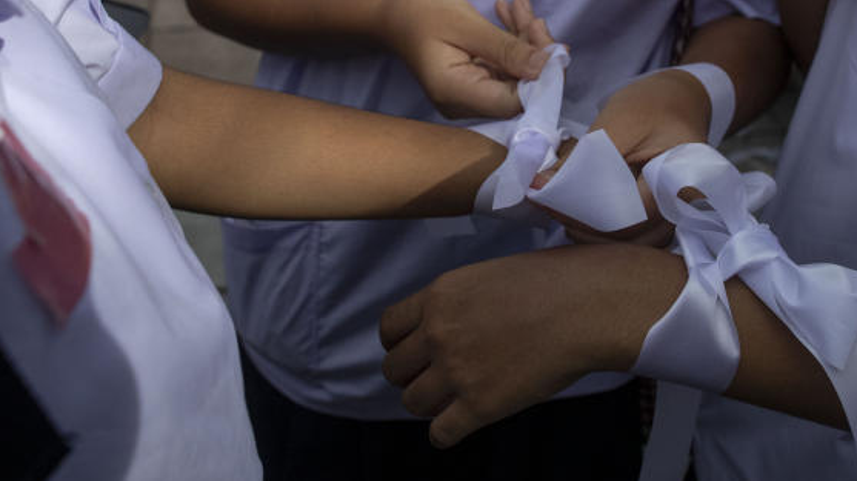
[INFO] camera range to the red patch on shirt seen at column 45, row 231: 49.4 cm.
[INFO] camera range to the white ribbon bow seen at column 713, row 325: 71.0 cm.
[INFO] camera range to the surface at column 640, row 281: 73.2 cm.
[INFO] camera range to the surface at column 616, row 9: 94.5 cm.
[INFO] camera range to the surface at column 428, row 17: 87.5 cm.
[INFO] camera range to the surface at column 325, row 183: 80.5 cm.
